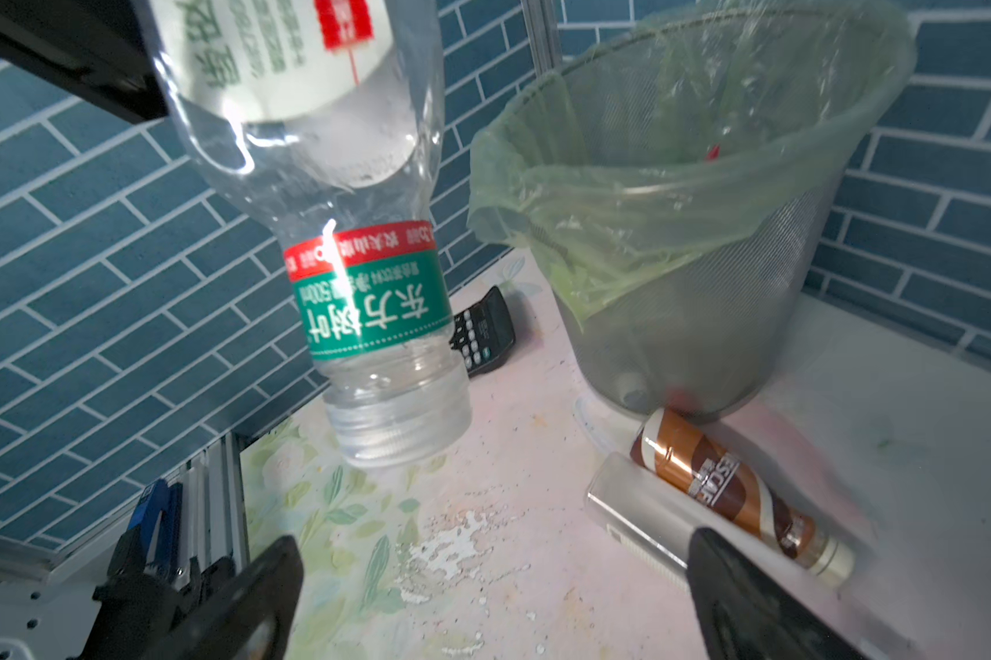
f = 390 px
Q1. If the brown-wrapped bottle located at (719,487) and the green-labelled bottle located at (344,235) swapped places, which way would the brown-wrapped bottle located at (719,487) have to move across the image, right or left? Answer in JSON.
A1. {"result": "left"}

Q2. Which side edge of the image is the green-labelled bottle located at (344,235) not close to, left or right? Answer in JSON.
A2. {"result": "right"}

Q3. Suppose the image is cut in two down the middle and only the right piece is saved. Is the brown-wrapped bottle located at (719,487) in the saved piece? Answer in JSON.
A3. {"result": "yes"}

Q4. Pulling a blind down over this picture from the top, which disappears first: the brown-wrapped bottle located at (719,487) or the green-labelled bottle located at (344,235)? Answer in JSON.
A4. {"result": "the green-labelled bottle"}

